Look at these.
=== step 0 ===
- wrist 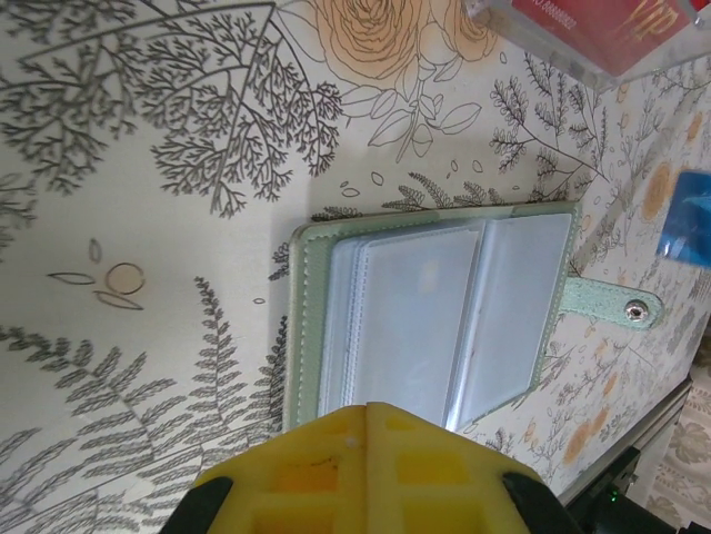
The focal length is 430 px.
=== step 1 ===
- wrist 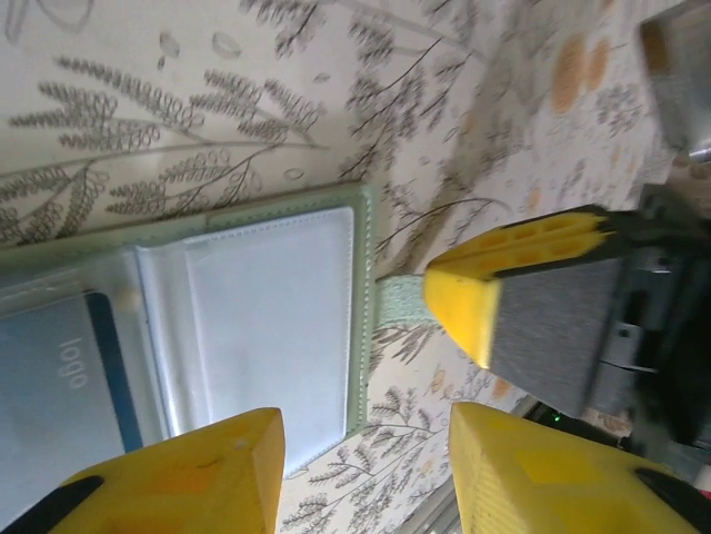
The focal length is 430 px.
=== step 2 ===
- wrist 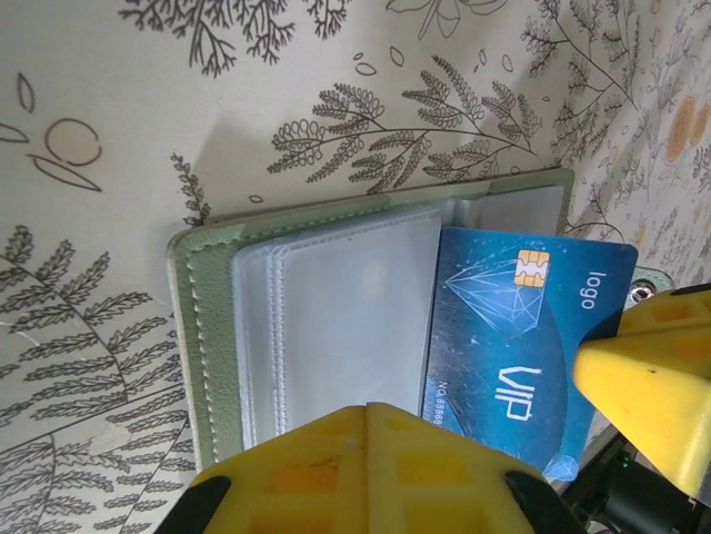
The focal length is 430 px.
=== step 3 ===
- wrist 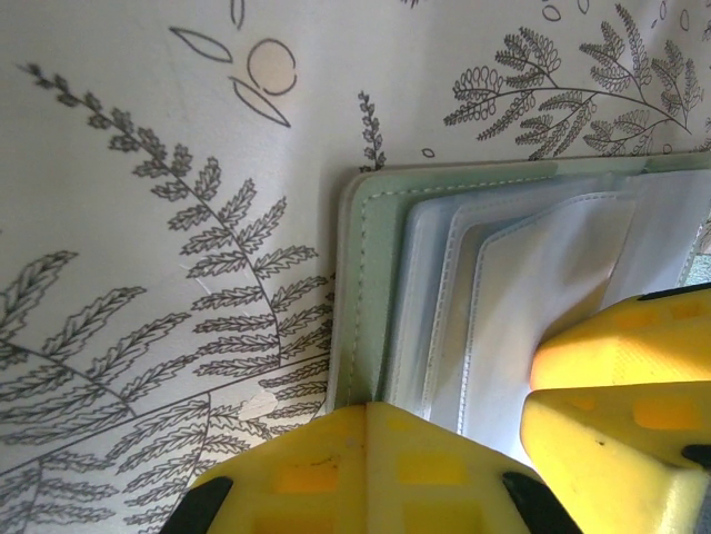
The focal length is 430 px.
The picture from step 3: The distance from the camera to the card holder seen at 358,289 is 8.0 cm.
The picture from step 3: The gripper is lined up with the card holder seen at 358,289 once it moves 0.2 cm left and 3.3 cm up.
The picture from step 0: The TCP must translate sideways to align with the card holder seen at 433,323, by 2.4 cm right.
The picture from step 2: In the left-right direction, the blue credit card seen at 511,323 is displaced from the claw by 4.4 cm right.
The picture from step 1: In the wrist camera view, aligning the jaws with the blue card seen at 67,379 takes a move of 6.7 cm left and 0.7 cm up.
